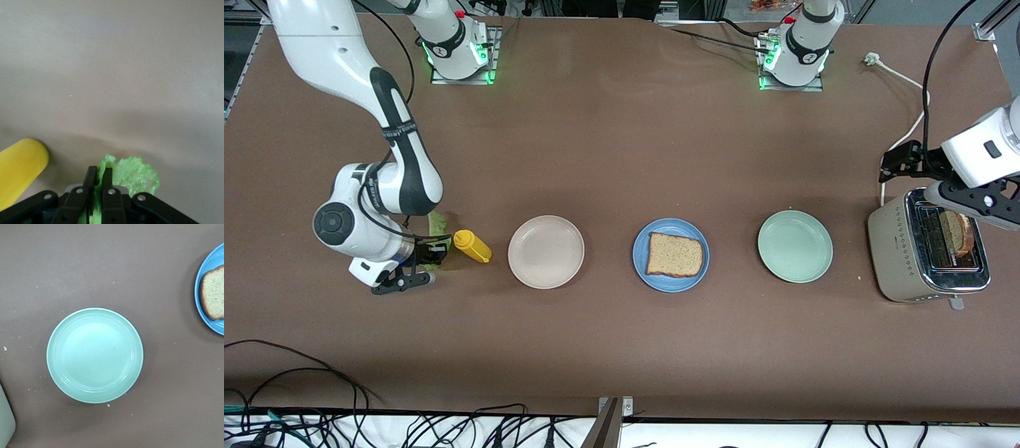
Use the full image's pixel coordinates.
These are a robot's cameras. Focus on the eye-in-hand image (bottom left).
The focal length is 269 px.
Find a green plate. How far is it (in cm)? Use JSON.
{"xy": [95, 356], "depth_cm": 56.6}
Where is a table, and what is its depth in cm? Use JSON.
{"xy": [10, 258], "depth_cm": 52.8}
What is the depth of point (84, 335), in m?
0.555
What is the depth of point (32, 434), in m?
0.601
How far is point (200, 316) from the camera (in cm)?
57.0
